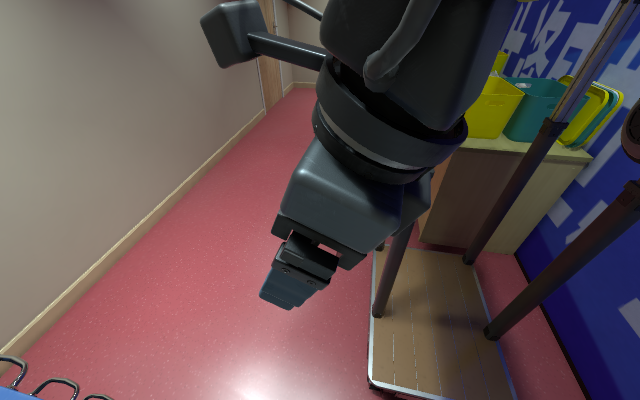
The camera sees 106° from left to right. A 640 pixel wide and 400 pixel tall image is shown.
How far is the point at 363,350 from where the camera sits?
119.2 cm

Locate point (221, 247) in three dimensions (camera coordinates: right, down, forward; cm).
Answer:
(-69.0, 33.3, 169.2)

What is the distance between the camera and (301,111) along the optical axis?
370.8cm

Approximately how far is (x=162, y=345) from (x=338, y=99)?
1582mm

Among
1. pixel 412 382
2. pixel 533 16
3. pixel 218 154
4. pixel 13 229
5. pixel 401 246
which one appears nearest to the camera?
pixel 401 246

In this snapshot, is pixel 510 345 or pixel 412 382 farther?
pixel 510 345

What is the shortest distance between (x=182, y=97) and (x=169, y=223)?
1.040m

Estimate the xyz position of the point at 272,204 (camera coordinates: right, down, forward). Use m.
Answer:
(-0.402, 0.038, 2.041)

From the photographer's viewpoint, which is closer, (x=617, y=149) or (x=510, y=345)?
(x=617, y=149)

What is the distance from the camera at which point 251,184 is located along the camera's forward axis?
226.3 cm

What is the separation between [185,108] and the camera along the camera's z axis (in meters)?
2.048

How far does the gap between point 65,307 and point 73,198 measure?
0.609 meters

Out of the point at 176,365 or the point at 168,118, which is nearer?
the point at 176,365

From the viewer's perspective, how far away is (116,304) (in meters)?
1.381

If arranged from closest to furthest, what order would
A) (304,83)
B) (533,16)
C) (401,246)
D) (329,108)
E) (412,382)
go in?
(329,108) → (401,246) → (412,382) → (533,16) → (304,83)

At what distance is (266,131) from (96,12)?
75.37 inches

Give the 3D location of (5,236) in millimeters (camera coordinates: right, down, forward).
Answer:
(-1416, 164, 1087)

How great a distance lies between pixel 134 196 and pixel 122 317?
789 millimetres

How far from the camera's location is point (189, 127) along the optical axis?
2.121 m

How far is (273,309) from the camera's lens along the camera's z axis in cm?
135.2

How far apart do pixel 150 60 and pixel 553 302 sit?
286.1 cm

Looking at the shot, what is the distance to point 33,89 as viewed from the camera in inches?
43.98

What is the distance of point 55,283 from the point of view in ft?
4.246
